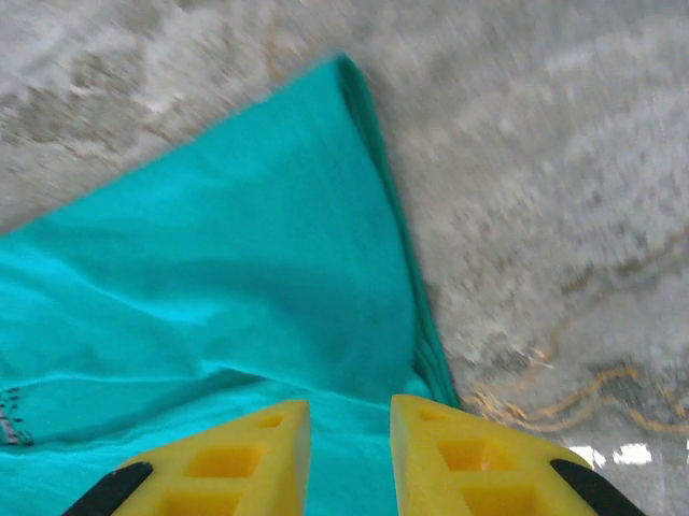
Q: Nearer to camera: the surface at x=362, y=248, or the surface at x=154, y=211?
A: The surface at x=362, y=248
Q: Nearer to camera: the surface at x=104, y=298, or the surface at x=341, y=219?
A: The surface at x=341, y=219
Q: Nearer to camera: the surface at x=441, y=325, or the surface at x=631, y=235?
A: The surface at x=631, y=235
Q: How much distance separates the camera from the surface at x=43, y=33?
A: Around 19.7 centimeters
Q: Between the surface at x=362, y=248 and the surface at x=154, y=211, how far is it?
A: Around 9.4 centimeters
